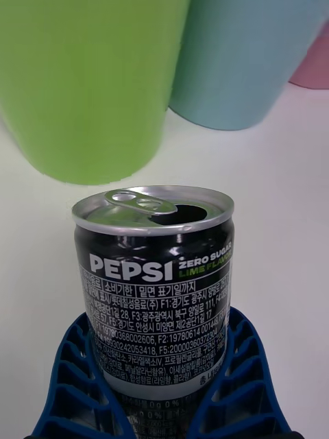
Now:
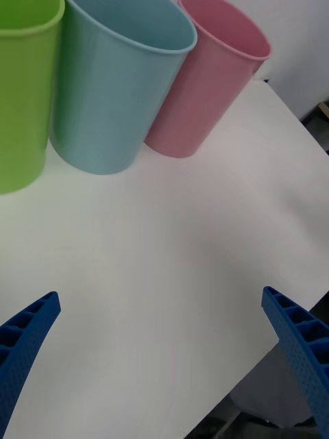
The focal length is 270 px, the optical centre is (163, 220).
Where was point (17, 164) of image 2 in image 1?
[145, 129]
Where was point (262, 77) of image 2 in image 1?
out of view
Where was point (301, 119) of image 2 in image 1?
out of view
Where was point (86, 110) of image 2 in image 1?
[239, 15]
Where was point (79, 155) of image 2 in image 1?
[210, 105]
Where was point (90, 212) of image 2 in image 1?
[241, 186]
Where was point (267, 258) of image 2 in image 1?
out of view
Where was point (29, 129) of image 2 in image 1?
[168, 58]
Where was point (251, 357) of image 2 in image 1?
out of view
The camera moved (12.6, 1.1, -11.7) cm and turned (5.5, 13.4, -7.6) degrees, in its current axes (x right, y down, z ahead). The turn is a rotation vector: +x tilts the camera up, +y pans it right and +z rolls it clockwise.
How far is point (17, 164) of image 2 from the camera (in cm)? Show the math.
Match in image 1: (145, 129)
Lens distortion: small
Without the rotation = (145, 129) rotated by (-5.5, -13.4, 7.6) degrees = (92, 148)
Shift in x = 92 - 17 = 75 px
Pixels from centre = 92 - 163 = -71 px
Depth = (focal length * move right - pixels from centre * move ahead) / shift = (270 * 12.6 - (-71) * (-11.7)) / 75 = (3402 - 830.7) / 75 = 2571.3 / 75 = 34.3 cm
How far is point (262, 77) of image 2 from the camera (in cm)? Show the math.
Match in image 1: out of view, so can't triangulate
Estimated depth ≈ 88.3 cm
